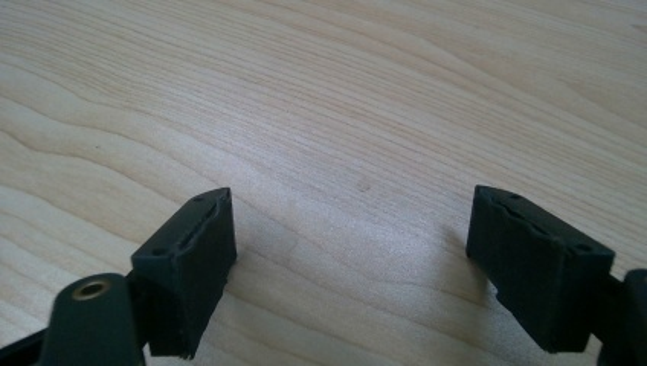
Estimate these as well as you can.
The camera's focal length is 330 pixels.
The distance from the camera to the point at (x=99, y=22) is 0.16 meters.
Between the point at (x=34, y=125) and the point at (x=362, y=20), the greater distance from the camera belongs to the point at (x=362, y=20).
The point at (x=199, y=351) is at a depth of 0.09 meters.
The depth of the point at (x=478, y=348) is 0.09 meters.
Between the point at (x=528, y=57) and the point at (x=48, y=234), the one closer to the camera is the point at (x=48, y=234).
